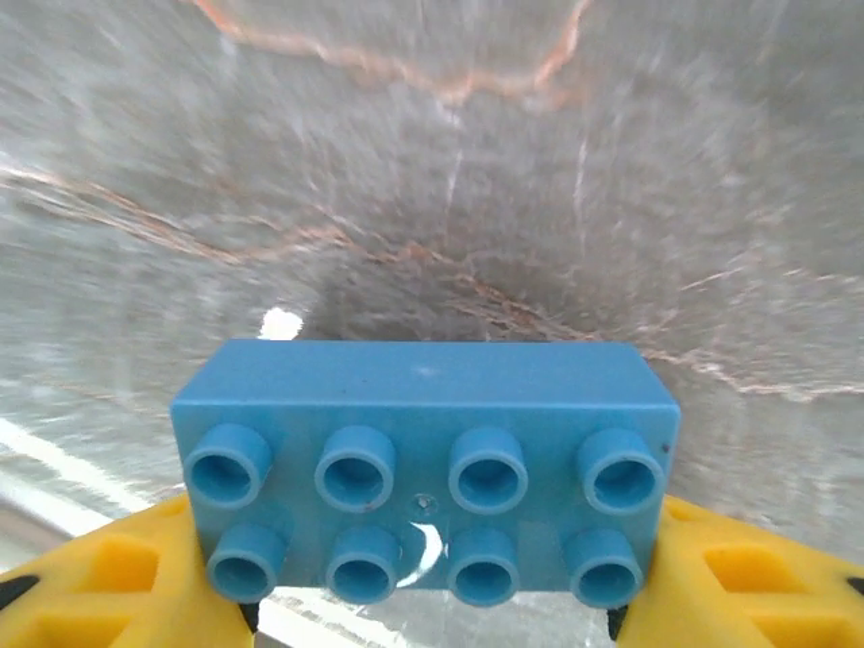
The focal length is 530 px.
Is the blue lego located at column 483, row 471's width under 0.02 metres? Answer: No
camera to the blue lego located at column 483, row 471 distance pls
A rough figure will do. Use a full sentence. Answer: The blue lego located at column 483, row 471 is at a depth of 7 centimetres.
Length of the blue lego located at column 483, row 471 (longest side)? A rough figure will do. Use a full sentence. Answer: Judging from the image, the blue lego located at column 483, row 471 is about 6 centimetres long.
